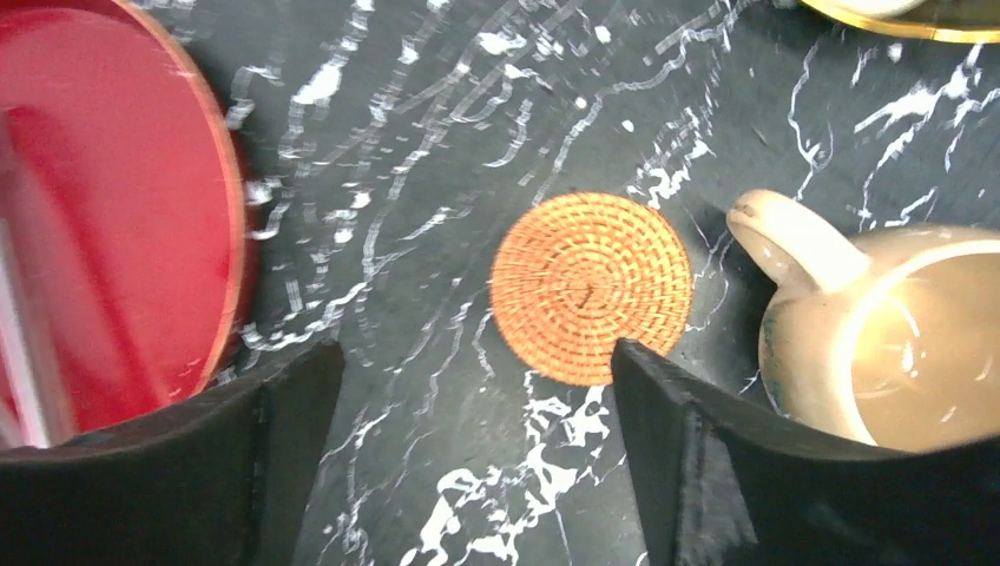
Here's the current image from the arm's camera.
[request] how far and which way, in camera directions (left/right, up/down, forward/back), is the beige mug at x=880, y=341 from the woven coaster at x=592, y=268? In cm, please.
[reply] right by 12.9 cm, down by 3.5 cm, back by 2.3 cm
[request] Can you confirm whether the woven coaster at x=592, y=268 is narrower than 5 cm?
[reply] no
